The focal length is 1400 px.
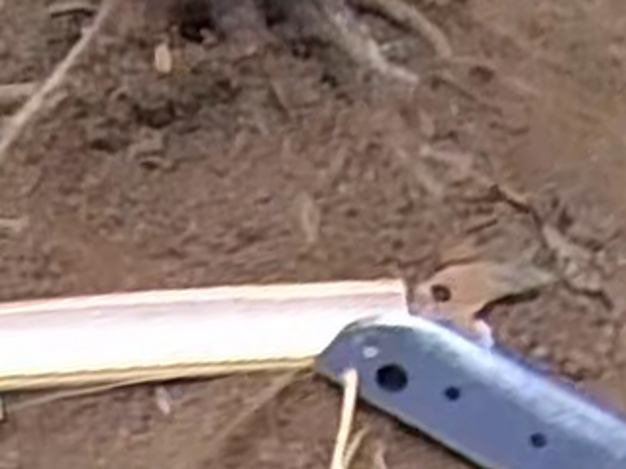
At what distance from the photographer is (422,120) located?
98.7cm

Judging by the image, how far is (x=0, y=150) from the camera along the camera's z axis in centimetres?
89.2

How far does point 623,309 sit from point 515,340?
0.294ft

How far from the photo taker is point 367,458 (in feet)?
2.565

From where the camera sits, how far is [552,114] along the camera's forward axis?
1076 millimetres

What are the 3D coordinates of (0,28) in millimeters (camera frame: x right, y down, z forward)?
(-233, -154, 1035)

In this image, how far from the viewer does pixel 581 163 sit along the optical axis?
1028mm

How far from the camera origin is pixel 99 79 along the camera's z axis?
0.906 meters

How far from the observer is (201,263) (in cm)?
86.1

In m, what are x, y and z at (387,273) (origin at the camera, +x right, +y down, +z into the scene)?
(0.045, 0.024, 0.873)

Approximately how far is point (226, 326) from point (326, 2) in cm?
27.3

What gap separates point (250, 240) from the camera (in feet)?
2.872

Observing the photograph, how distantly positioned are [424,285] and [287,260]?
86mm

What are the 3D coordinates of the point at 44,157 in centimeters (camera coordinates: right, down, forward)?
(-17.1, -4.9, 88.1)

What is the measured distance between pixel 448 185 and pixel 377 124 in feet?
0.206

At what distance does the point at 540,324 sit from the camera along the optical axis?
87.8 centimetres
